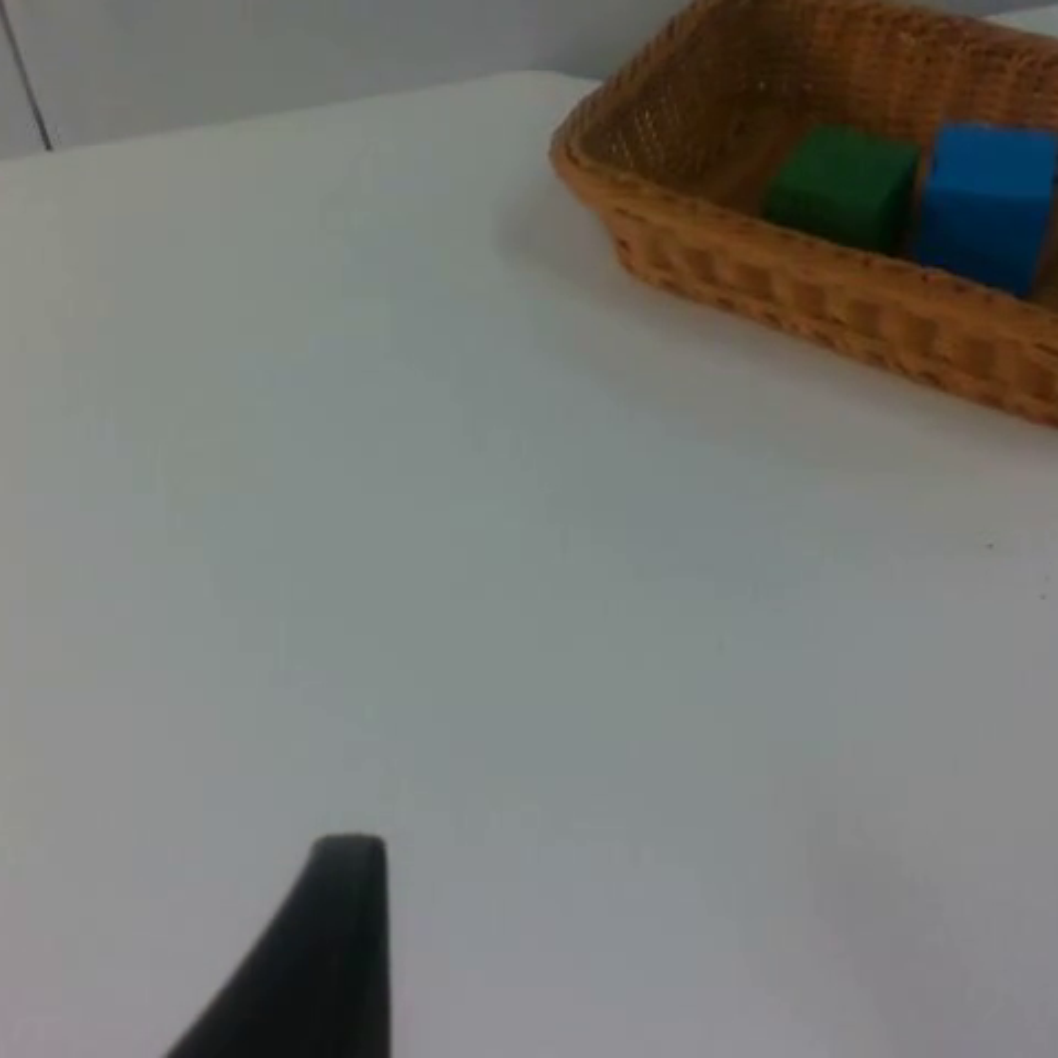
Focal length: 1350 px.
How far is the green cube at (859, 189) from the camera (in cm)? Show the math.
Real size ~ 5.5 cm
Edge pixels: (782, 170), (910, 203)
Apparent size = sqrt((910 - 782)**2 + (203 - 170)**2) = 132 px
Distance from the camera = focal length * real size / apparent size = 1350 * 5.5 / 132 = 56.2 cm
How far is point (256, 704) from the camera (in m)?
0.488
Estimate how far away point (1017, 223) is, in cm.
55.2
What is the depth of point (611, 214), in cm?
58.5
